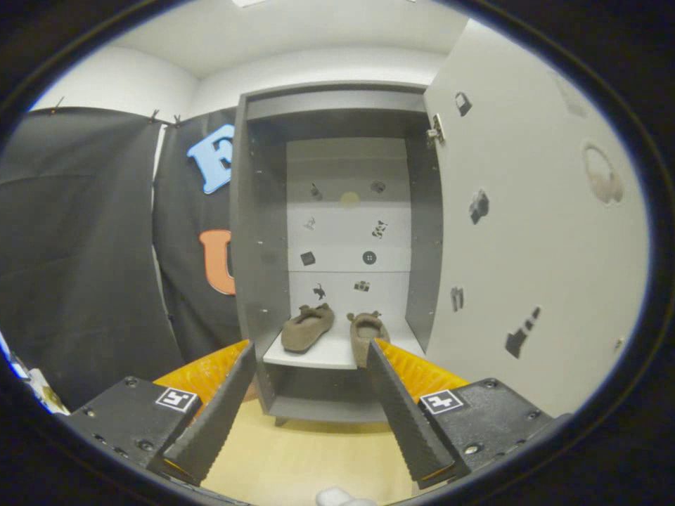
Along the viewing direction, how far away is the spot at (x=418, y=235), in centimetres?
Approx. 54.5 cm.
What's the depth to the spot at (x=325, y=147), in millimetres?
Approx. 609 mm.
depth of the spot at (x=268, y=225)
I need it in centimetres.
Approx. 50.6 cm.
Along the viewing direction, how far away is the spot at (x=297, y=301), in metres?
Approx. 0.643 m.
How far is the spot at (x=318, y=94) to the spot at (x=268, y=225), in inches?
Approx. 14.5 in.
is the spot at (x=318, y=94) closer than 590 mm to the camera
Yes.
